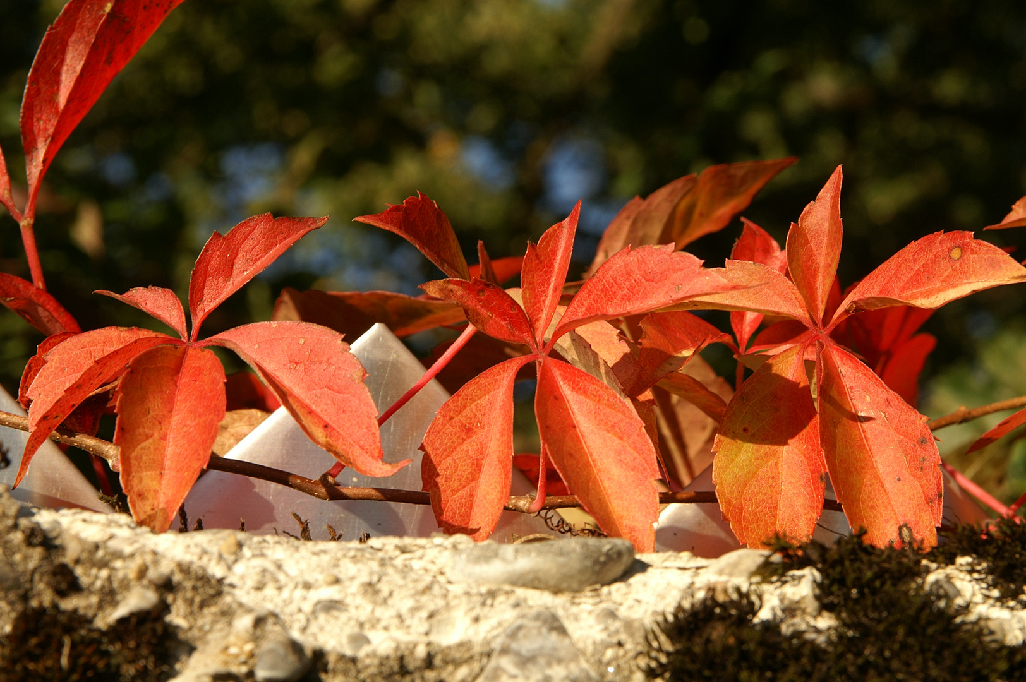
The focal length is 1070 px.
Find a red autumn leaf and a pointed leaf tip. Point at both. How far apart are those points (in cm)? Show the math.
Red autumn leaf: pixel (772, 454), depth ≈ 32.1 cm
Pointed leaf tip: pixel (815, 246), depth ≈ 33.5 cm
Offset in the image plane ≈ 6.6 cm
Depth offset = 33.5 - 32.1 = 1.4 cm
Straight-line distance = sqrt(offset in the image plane^2 + depth offset^2) = sqrt(6.6^2 + 1.4^2) = 6.7 cm
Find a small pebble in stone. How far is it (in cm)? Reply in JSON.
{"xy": [545, 564], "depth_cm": 29.2}
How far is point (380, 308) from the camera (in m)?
0.43
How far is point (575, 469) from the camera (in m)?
0.30
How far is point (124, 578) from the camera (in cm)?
28.1
